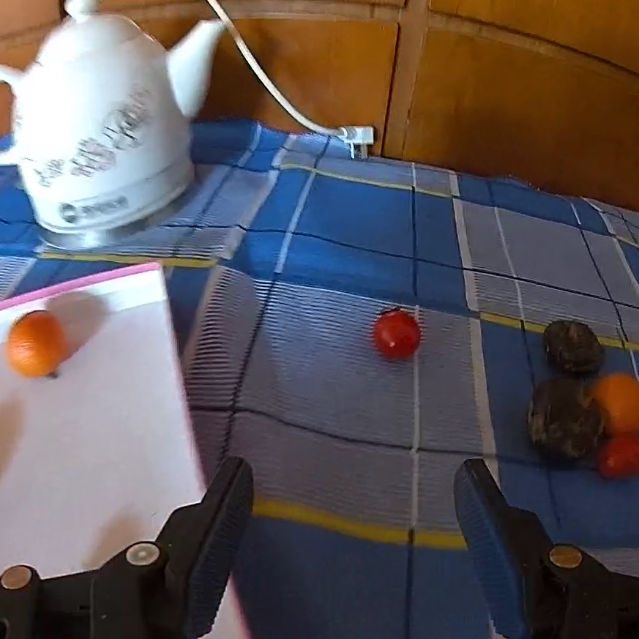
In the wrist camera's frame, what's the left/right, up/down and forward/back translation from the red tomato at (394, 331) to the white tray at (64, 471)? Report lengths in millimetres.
169 left / 71 down / 65 back
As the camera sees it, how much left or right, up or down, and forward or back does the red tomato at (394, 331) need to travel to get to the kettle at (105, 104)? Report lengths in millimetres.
192 left / 157 up / 13 back
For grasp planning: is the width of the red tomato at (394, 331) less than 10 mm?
nope
